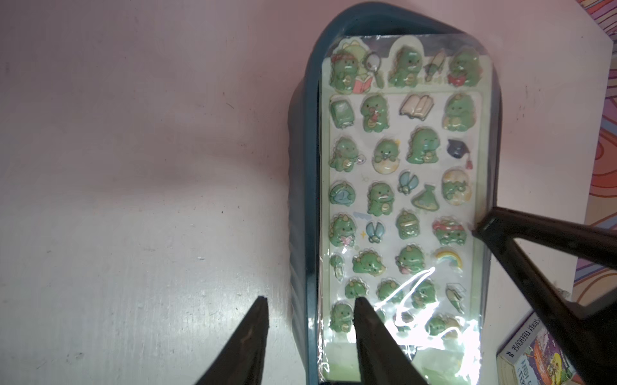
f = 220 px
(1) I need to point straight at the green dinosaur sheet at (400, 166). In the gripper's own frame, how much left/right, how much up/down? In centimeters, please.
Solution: Right: 5.6 cm; up: 4.0 cm.
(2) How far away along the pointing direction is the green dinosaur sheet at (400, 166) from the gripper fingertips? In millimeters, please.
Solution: 61 mm.
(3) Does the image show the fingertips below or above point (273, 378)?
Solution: Above.
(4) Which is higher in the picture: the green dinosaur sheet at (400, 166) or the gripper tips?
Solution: The green dinosaur sheet at (400, 166).
